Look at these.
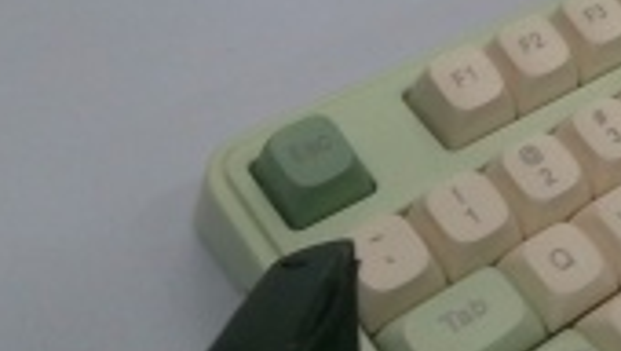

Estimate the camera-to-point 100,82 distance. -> 238 mm.
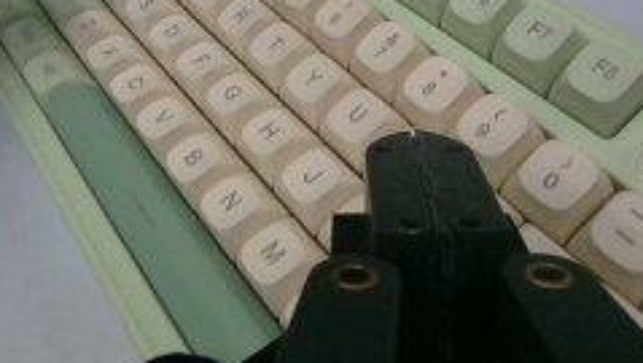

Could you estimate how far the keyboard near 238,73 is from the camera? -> I'd say 169 mm.
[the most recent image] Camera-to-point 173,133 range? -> Point 173,133 sits about 164 mm away.
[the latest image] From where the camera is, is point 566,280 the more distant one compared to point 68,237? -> No
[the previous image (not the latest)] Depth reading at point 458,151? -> 170 mm.
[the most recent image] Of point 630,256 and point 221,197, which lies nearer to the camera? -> The closer one is point 630,256.
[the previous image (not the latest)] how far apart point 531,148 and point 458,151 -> That's roughly 17 mm.
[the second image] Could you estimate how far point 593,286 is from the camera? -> It's about 64 mm away.
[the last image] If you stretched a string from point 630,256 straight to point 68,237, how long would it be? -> Roughly 162 mm.
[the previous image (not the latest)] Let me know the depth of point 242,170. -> The depth is 170 mm.
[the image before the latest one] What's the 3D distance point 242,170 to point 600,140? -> approx 75 mm
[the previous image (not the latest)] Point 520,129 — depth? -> It's roughly 172 mm from the lens.
